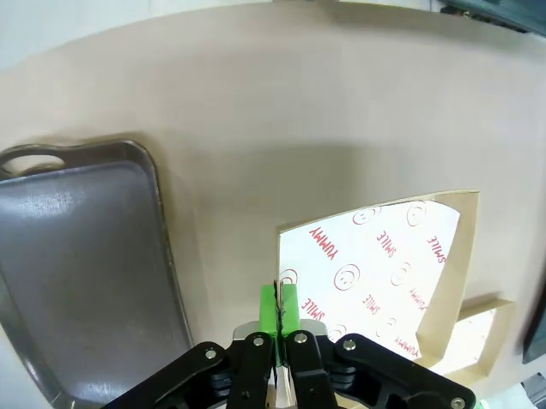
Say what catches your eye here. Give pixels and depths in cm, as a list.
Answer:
- paper-lined box (377, 264): 17.5 cm
- brown tray (77, 273): 28.1 cm

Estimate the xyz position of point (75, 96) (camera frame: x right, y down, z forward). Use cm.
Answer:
(-18.3, -10.1, 23.5)

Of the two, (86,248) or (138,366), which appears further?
(138,366)

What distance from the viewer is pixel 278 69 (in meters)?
0.240

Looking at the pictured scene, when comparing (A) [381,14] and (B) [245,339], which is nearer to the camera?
(B) [245,339]

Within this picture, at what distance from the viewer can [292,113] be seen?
250 mm

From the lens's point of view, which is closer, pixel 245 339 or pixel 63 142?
pixel 245 339

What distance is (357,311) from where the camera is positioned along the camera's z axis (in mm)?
182

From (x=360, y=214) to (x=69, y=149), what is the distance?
23.6cm

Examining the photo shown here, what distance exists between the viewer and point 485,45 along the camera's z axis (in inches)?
9.23

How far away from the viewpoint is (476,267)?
0.996ft

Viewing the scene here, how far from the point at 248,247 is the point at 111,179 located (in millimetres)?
142

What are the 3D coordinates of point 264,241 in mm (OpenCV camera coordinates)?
(-7, 34, 281)

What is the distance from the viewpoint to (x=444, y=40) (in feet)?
0.769

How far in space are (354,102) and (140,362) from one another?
0.366m

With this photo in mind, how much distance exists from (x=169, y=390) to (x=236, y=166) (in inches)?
8.00

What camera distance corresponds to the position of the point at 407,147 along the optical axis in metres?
0.262

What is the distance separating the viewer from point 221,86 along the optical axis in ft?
0.792
